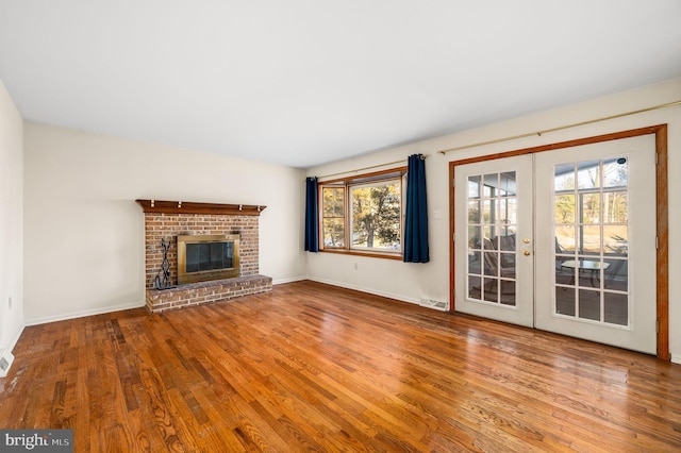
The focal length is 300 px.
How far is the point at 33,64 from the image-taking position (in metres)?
2.33

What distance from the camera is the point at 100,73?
8.08ft

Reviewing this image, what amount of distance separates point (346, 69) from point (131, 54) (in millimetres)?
1591

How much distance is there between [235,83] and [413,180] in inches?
108

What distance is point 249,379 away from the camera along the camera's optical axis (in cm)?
232

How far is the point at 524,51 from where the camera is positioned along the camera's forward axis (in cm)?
215

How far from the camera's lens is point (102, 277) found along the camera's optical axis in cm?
408

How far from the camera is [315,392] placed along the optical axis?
2135 mm

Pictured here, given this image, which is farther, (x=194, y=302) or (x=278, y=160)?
(x=278, y=160)

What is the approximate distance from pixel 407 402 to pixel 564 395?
44.6 inches

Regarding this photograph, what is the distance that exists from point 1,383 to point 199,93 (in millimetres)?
2791

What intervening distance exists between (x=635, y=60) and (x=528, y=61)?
2.71 feet

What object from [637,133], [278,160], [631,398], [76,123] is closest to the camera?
[631,398]

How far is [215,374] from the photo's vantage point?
2.38 meters

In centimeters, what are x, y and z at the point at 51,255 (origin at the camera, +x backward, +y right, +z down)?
(-373, -361, 37)

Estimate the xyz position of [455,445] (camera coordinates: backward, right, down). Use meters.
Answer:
(-1.63, 0.63, 1.19)

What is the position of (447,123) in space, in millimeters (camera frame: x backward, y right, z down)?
(-3688, 1319, -1267)

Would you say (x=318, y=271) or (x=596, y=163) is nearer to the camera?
(x=596, y=163)

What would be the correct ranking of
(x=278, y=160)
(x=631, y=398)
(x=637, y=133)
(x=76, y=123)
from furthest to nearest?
(x=278, y=160)
(x=76, y=123)
(x=637, y=133)
(x=631, y=398)

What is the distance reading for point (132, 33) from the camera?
1.94m

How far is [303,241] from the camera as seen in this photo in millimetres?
6441

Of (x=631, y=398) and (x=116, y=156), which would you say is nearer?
(x=631, y=398)

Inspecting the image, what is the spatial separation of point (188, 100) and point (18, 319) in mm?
3075
